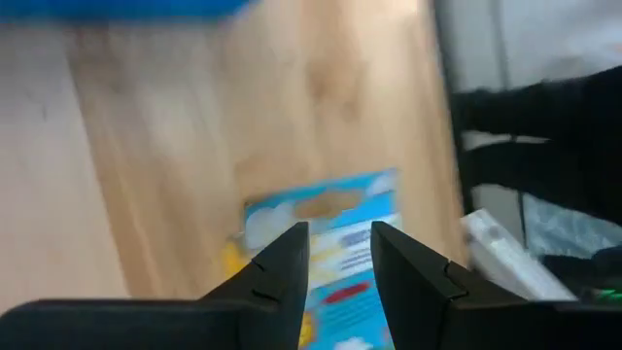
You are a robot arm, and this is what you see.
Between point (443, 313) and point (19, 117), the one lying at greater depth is point (19, 117).
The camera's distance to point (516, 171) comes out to 33.6 inches.
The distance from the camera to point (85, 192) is 4.1 inches.
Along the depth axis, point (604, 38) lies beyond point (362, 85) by 79.7 inches.
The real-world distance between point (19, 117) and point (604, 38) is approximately 123.2 inches.
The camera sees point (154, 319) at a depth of 1.4 inches.
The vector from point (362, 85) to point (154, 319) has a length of 5.9 inches.
